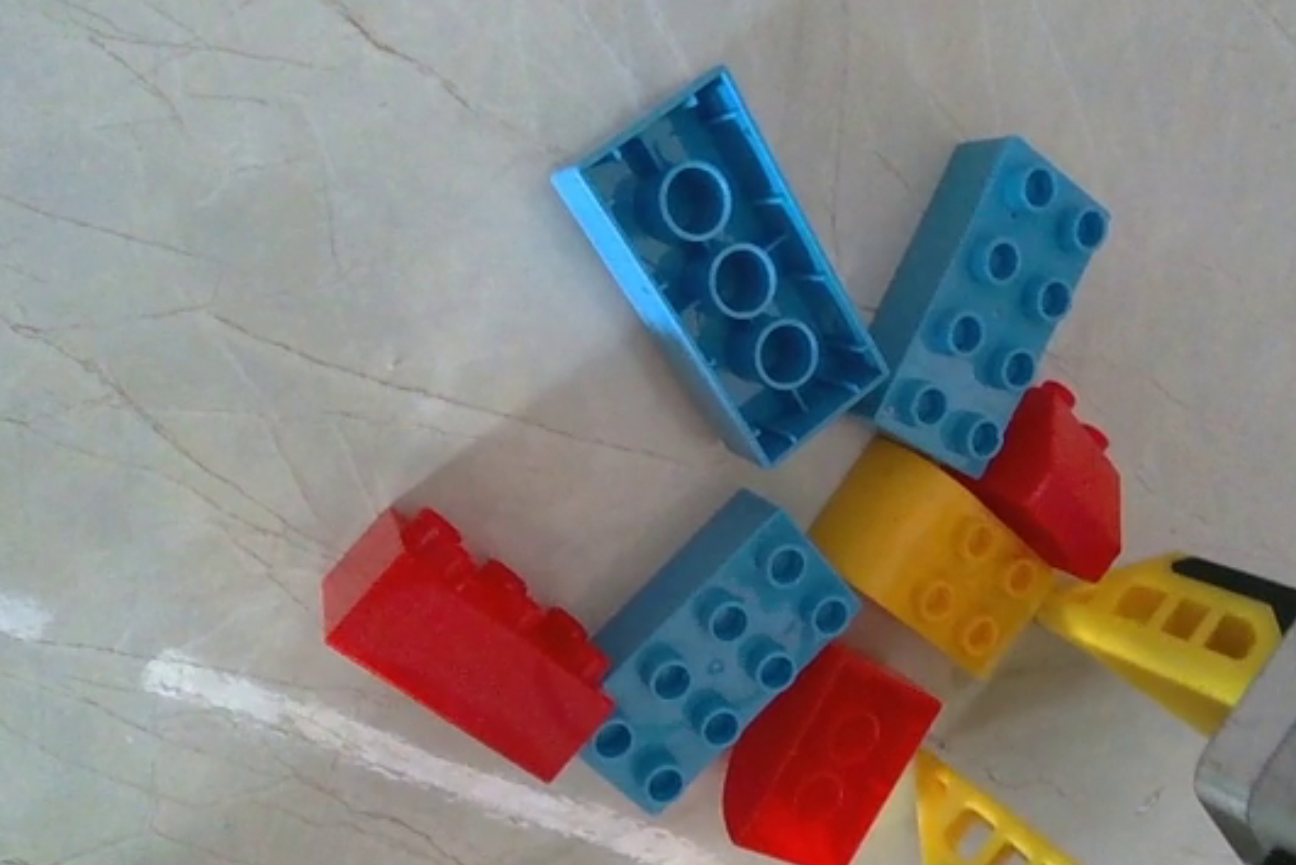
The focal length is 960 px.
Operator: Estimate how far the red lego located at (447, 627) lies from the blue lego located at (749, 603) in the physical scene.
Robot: 6.2 cm
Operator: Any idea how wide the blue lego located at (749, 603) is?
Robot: 3.5 cm
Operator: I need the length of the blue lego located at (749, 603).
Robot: 6.2 cm
